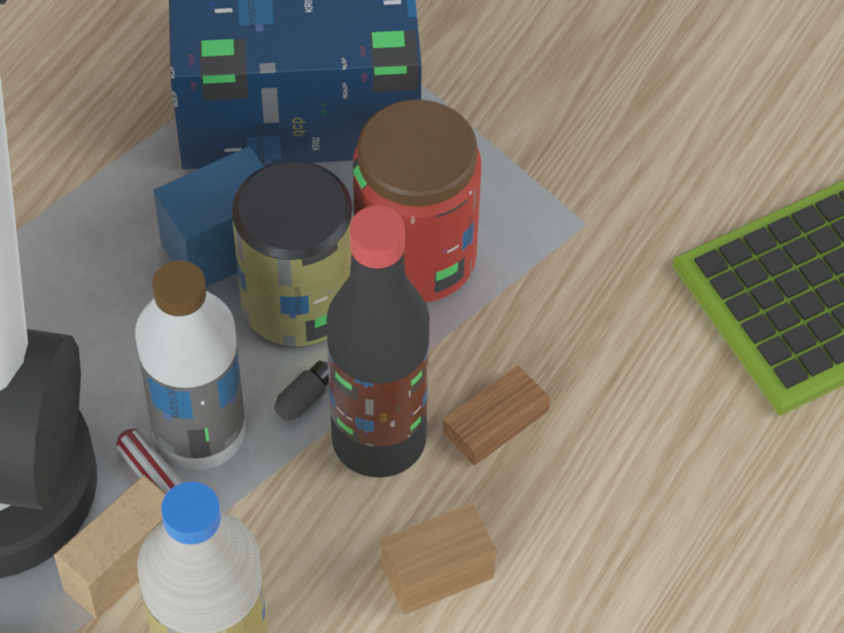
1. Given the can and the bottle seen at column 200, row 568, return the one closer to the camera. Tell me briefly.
The bottle, by the look of it.
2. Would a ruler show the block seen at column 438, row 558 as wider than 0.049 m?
yes
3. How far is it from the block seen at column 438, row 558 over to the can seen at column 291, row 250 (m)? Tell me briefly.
About 0.21 m, straight-line.
